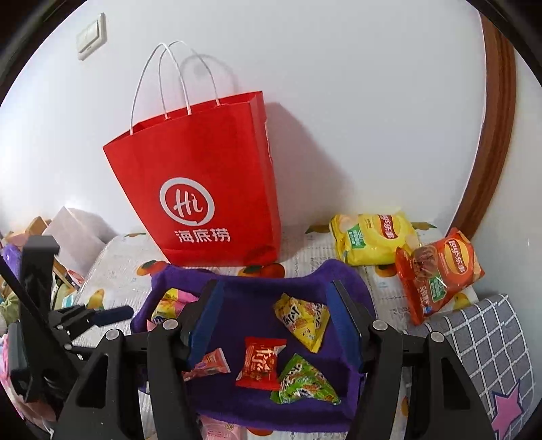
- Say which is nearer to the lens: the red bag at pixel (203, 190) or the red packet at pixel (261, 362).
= red packet
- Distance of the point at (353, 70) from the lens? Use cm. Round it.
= 23
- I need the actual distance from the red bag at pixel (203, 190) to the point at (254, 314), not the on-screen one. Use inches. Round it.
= 8
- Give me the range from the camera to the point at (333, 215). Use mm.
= 422
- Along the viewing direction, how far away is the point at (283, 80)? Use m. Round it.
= 0.25
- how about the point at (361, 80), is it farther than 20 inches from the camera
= nope
